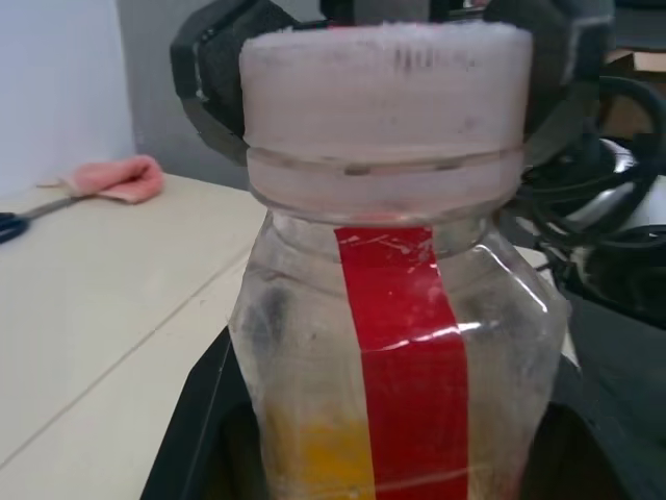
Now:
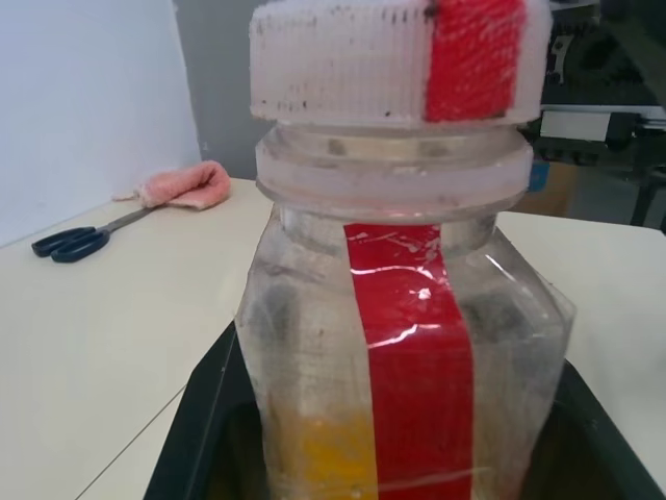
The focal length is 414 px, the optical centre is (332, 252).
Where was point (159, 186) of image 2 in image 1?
[88, 177]
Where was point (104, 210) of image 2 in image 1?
[25, 196]
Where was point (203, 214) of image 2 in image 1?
[134, 207]
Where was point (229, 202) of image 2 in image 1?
[161, 198]
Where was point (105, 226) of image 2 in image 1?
[26, 213]
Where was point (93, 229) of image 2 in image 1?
[12, 215]
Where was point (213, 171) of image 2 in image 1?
[147, 166]
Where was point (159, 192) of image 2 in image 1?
[88, 182]
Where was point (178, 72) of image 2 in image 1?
[116, 57]
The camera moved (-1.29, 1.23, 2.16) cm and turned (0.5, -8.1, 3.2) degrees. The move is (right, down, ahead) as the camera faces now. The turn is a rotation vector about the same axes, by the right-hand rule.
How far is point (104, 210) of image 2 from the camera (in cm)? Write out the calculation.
Match in image 1: (25, 196)
Lens distortion: small
With the camera's turn undone = (25, 196) rotated by (-0.5, 8.1, -3.2) degrees = (106, 219)
Shift in y = 219 − 210 = 9 px, too small to triangulate
Depth by eye ≈ 64.6 cm
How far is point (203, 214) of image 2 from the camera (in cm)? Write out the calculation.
Match in image 1: (134, 207)
Lens distortion: small
With the camera's turn undone = (134, 207) rotated by (-0.5, 8.1, -3.2) degrees = (200, 222)
Shift in y = 222 − 214 = 8 px, too small to triangulate
Depth by eye ≈ 62.4 cm
